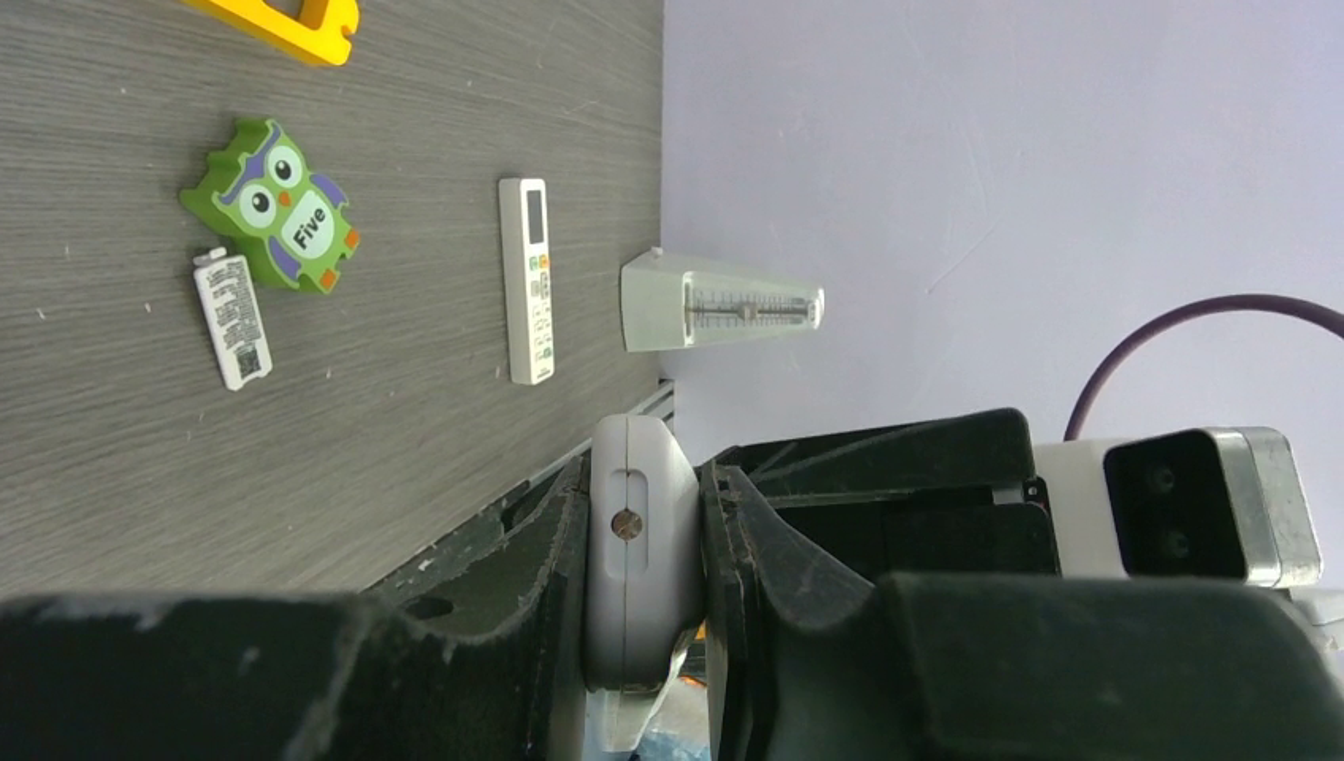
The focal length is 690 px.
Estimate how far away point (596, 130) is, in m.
0.62
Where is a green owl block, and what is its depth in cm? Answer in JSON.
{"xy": [263, 202], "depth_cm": 28.4}
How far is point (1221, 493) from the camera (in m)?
0.18
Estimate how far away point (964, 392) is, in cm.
77.5
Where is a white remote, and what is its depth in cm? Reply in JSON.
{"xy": [525, 230], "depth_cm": 48.4}
